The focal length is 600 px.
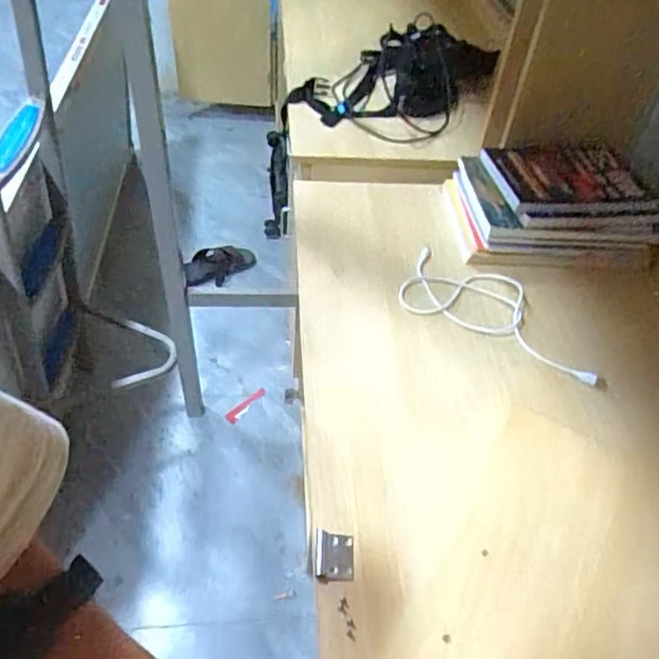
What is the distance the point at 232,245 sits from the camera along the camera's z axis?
2.005 m

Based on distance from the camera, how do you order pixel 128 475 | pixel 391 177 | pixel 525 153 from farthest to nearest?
1. pixel 128 475
2. pixel 391 177
3. pixel 525 153

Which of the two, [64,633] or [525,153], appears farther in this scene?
[525,153]

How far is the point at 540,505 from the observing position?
25.22 inches

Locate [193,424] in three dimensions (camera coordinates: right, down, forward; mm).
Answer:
(-344, 242, 1526)

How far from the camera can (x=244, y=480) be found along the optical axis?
4.706ft

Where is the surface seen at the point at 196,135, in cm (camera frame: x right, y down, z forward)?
(-54.5, -79.3, 246.6)

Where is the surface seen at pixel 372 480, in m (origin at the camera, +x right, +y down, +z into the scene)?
(0.047, 0.165, 0.660)

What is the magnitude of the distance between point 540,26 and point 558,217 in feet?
0.953

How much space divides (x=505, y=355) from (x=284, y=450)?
790 millimetres

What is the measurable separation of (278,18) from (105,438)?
1.404m

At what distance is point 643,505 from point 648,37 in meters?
0.696

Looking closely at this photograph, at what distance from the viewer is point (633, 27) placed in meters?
0.898

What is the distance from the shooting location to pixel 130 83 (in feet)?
6.770

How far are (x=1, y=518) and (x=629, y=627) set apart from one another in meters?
0.555

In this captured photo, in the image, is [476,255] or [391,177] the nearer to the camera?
[476,255]

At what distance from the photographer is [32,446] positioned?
1.023 ft

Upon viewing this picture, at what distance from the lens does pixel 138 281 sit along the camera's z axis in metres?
1.532

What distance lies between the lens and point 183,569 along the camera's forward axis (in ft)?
4.366

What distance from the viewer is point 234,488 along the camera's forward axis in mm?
1425

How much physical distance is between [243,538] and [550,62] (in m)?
1.118

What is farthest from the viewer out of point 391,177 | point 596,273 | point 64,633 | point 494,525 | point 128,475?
point 128,475

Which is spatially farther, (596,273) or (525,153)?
(525,153)
